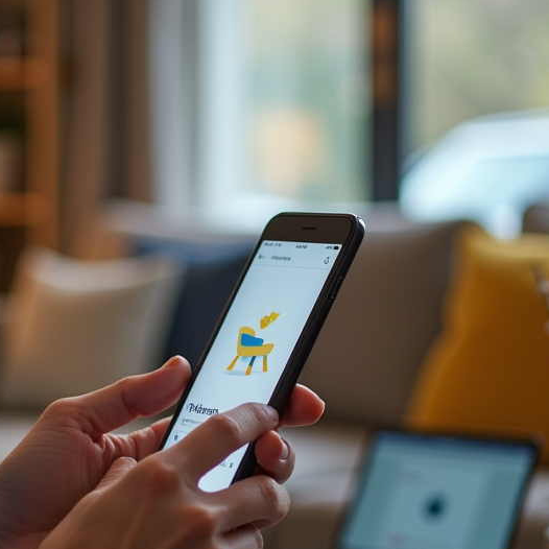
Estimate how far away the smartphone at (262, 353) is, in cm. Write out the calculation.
Opposite edges: (336, 214), (201, 490)
Real size across the line of sight ≈ 21.9 cm
Size in the image = √((336 - 201)² + (490 - 214)²) = 307 px
Focal length ≈ 1330 px
Distance from the camera = focal length · real size / size in the image = 1330 · 21.9 / 307 = 94.9 cm
